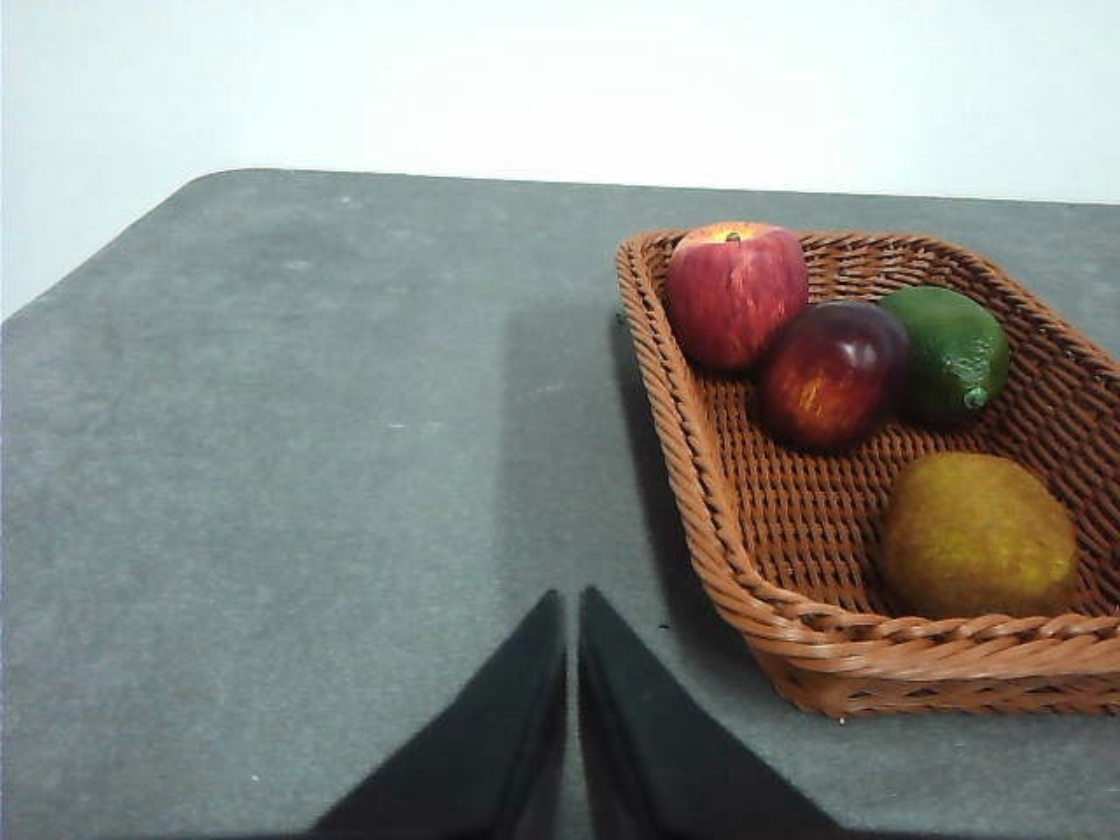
Query: Would you say the wicker basket or the dark purple fruit at (830,371) is farther from the camera?
Result: the dark purple fruit
Query: width check, the dark purple fruit at (830,371) vs 10 cm: is it wider
Answer yes or no.
Result: no
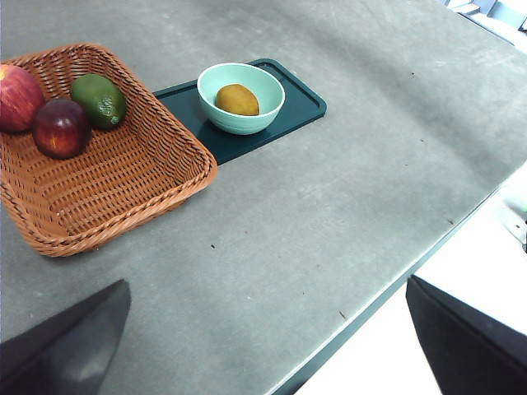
Query: Would you say the bench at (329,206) or the dark plate is farther from the camera?
Result: the dark plate
